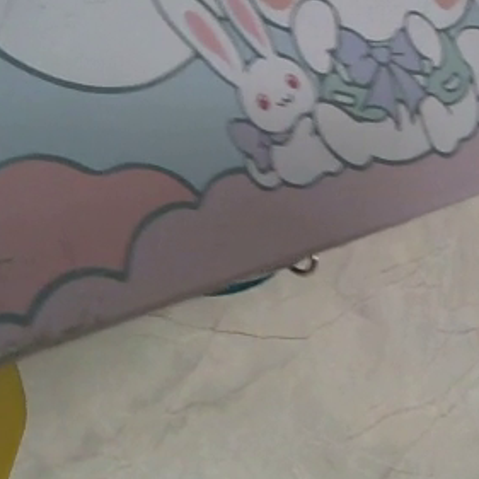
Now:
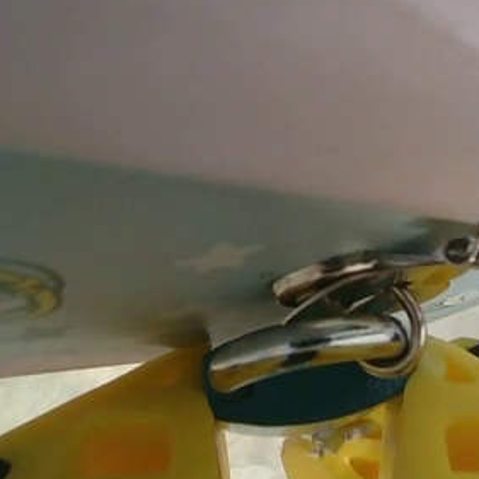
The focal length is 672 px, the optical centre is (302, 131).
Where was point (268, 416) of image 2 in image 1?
on the gripper
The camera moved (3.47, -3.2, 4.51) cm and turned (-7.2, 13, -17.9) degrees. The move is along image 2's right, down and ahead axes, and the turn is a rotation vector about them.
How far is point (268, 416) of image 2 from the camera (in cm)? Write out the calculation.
Match in image 1: it moves with the camera, so can't triangulate
Depth ≈ 7.2 cm
